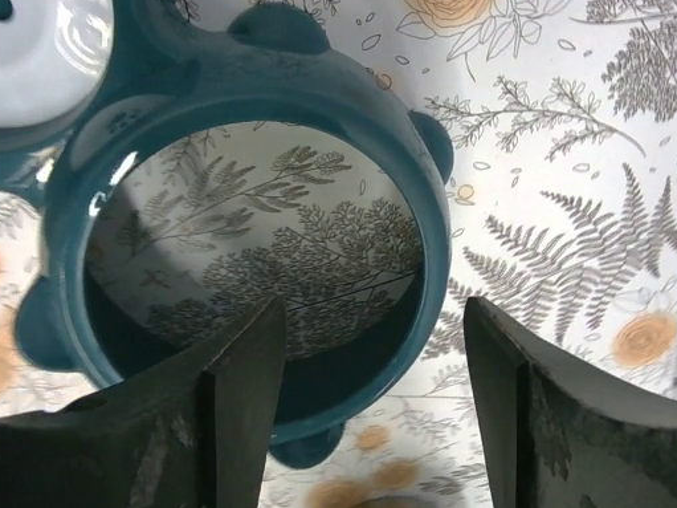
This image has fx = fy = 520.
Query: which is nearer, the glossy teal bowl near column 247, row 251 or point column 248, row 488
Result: Point column 248, row 488.
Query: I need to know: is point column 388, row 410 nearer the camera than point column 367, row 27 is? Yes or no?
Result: No.
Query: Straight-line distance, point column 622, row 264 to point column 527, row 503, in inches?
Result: 8.9 inches.
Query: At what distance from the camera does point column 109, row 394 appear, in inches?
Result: 3.3 inches.
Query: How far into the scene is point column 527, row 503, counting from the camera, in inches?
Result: 3.4 inches.
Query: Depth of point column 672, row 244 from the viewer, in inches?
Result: 10.6 inches.
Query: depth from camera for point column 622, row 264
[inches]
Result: 10.7 inches.
